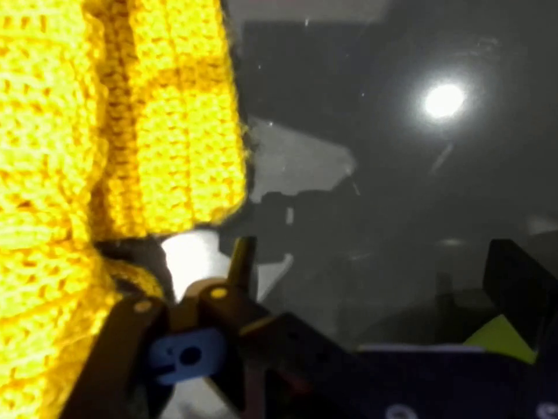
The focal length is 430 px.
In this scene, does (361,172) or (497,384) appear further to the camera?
(361,172)

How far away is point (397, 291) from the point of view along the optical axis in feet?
0.771

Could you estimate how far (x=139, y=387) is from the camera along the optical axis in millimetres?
82

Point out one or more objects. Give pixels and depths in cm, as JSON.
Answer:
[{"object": "green bowl", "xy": [505, 341], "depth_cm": 17.4}]

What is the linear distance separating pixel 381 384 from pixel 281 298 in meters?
0.158

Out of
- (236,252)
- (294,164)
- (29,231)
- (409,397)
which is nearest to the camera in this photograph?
(409,397)

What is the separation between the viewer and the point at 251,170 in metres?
0.227

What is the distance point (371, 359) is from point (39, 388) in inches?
5.02

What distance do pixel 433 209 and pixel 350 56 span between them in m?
0.096

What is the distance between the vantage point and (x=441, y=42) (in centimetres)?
23.1

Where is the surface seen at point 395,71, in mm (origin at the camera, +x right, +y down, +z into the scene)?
(64, -75, 230)

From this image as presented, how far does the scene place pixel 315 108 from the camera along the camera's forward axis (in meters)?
0.228

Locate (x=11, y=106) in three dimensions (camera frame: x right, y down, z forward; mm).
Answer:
(-98, -38, 162)

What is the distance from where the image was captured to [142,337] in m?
0.096

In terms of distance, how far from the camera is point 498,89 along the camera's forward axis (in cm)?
23.4

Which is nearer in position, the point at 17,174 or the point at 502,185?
the point at 17,174

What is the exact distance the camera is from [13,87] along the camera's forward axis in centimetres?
16.2

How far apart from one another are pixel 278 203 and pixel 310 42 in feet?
0.286
